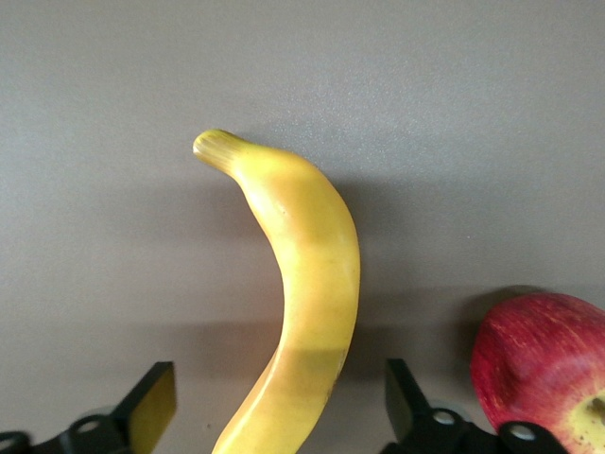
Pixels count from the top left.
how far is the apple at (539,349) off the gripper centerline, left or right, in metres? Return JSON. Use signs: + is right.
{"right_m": 0.097}

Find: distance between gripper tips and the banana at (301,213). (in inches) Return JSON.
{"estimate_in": 2.8}

